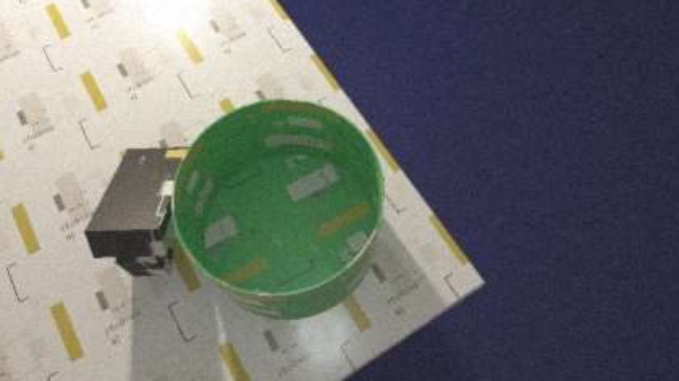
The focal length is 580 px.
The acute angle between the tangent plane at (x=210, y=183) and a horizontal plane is 89°.
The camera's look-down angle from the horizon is 67°.
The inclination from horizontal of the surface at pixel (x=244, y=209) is 0°.
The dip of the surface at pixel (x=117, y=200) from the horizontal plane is 30°.
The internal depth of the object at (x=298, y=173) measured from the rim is 148 mm.
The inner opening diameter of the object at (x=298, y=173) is 237 mm.
